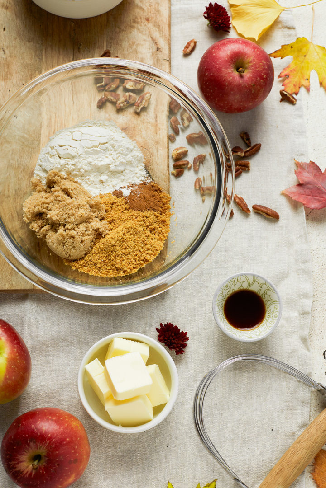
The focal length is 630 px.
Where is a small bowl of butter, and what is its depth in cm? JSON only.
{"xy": [127, 382], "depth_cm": 59.7}
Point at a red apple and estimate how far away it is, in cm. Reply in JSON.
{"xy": [235, 75], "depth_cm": 63.3}
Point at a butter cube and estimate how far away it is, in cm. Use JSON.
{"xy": [127, 376], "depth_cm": 60.0}
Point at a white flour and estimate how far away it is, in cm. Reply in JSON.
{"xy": [93, 157], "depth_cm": 63.2}
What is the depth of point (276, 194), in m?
0.673
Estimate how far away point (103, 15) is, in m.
0.662
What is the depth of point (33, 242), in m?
0.642
